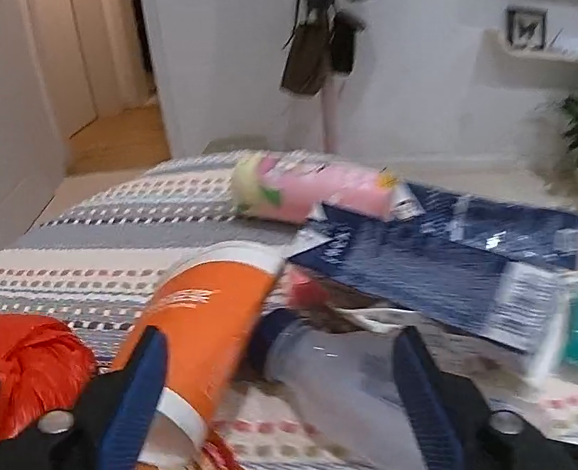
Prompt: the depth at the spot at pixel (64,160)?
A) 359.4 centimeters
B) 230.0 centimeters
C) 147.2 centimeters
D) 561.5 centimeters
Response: B)

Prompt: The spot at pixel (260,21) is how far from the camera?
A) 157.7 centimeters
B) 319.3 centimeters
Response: A)

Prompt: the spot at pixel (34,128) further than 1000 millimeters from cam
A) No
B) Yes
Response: B)

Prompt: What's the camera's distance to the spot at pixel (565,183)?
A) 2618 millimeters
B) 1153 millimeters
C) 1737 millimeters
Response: C)

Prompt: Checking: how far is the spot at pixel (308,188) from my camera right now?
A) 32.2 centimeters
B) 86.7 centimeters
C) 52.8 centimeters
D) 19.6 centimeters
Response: A)

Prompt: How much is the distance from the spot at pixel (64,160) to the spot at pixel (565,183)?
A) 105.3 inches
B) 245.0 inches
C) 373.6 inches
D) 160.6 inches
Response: A)

